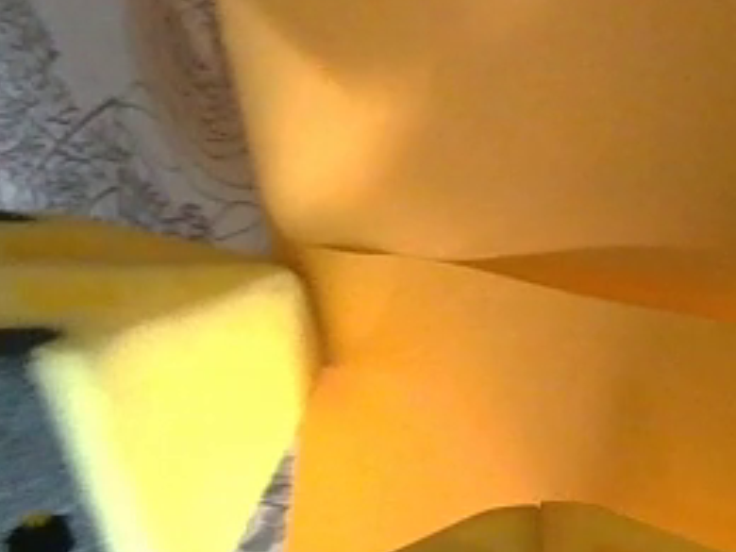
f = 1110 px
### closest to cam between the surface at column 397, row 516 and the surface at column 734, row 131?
The surface at column 734, row 131

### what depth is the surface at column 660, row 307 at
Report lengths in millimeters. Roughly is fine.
Approximately 95 millimetres

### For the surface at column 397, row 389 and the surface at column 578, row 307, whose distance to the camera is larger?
The surface at column 397, row 389

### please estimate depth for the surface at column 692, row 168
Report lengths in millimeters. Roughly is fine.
Approximately 88 millimetres

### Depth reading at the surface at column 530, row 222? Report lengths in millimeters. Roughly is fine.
Approximately 105 millimetres

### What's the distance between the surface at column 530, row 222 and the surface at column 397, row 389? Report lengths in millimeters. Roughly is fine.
Approximately 30 millimetres

